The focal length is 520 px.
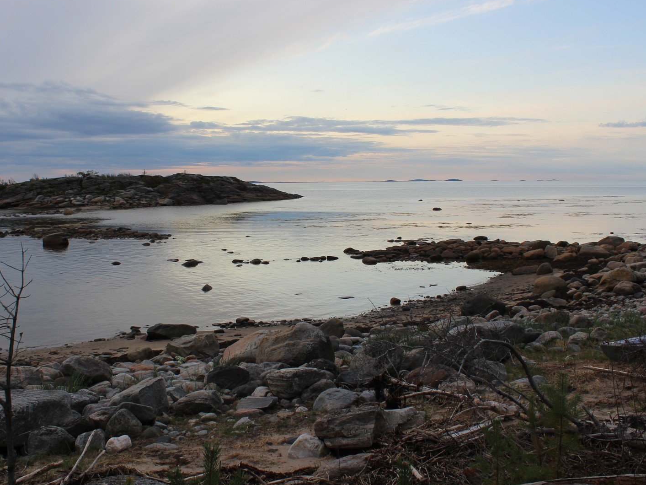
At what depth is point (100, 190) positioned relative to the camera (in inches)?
2828

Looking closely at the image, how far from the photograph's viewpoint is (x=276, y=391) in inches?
245

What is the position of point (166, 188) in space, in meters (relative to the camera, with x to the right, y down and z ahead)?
(-24.12, -8.31, 78.09)

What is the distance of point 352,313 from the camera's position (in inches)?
568

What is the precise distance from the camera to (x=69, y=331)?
12.5m

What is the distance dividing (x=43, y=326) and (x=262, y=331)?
278 inches

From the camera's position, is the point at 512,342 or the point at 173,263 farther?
the point at 173,263

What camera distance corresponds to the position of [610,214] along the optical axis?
165 ft

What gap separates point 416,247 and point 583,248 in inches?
304

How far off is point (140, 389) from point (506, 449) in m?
3.76

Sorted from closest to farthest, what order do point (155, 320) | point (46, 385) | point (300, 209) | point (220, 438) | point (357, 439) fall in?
point (357, 439) < point (220, 438) < point (46, 385) < point (155, 320) < point (300, 209)

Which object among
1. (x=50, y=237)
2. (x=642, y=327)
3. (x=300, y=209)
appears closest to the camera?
(x=642, y=327)

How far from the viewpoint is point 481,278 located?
794 inches

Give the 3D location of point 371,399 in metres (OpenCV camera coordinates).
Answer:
(0.49, 1.60, 5.43)

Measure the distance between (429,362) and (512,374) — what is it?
3.70ft

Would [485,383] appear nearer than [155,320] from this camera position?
Yes

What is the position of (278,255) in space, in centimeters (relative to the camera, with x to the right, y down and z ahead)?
(-225, 64, 2571)

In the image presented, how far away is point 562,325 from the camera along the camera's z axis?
32.8 feet

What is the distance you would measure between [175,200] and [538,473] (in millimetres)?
76230

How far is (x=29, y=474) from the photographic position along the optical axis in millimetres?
3259

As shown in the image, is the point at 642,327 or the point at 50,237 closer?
the point at 642,327

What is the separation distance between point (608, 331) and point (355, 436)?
5.54m

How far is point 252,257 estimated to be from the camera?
25016 mm
